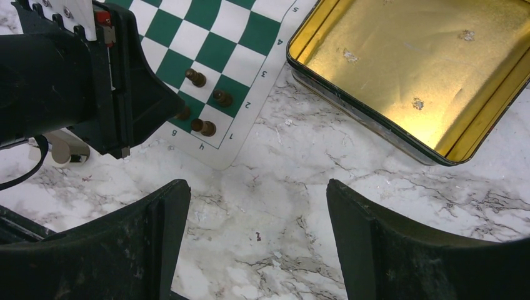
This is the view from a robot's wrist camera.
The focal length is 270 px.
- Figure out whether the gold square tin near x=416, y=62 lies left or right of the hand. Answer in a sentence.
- From the hand's current position, the gold square tin near x=416, y=62 is to the right.
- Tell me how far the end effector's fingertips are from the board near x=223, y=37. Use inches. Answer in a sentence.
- The distance separating the board near x=223, y=37 from the fingertips is 8.3 inches.
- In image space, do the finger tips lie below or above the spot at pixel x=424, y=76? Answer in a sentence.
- In the picture, the finger tips are below the spot at pixel x=424, y=76.
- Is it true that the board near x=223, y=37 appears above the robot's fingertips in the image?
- Yes.
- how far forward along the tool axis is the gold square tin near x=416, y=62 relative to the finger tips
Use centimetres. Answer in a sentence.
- The fingertips would draw even with the gold square tin near x=416, y=62 after a forward move of 14.7 centimetres.
